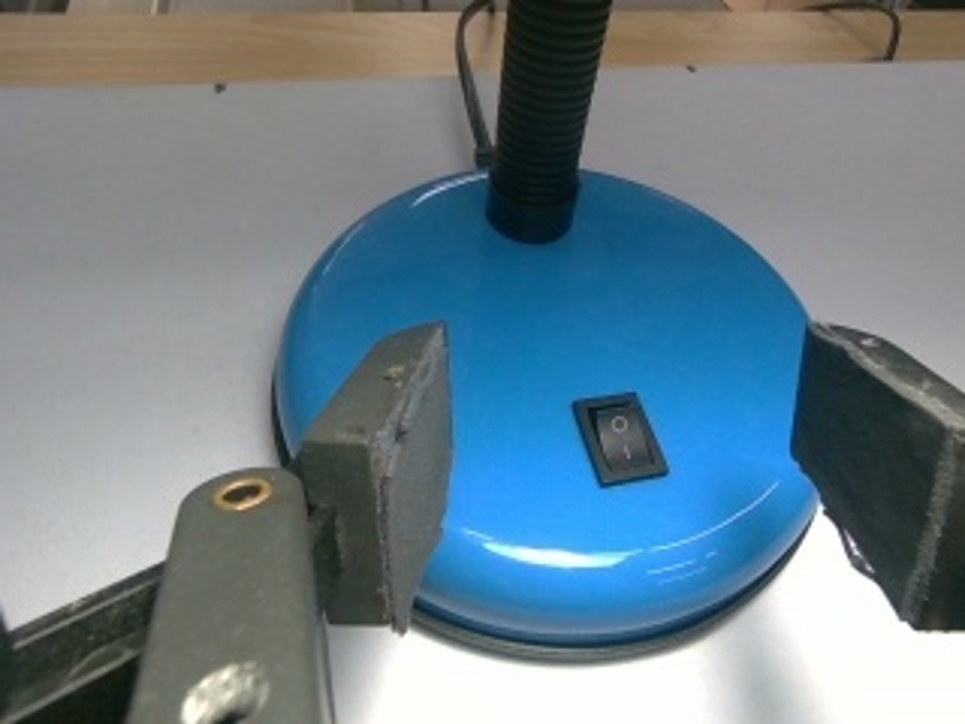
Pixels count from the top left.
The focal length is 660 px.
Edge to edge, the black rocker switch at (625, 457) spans 0.014 meters.
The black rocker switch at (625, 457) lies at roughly 0.136 meters from the camera.
